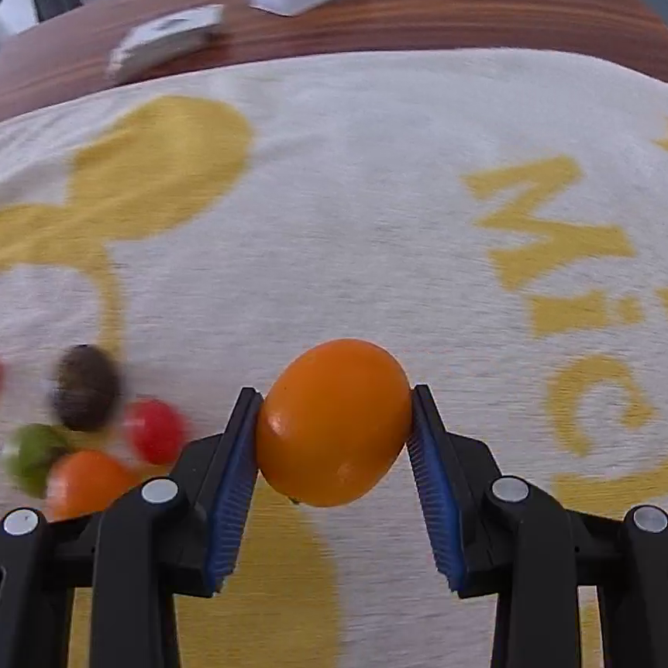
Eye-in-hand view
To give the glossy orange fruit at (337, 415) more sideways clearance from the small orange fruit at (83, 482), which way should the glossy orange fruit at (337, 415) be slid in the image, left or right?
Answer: right
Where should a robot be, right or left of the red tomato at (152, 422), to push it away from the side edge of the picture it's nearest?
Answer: left
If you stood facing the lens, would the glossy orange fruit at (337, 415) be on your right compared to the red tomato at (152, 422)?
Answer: no
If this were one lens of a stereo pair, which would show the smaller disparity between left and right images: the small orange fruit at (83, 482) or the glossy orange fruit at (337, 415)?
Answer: the small orange fruit
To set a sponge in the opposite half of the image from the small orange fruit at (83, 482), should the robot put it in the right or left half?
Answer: right
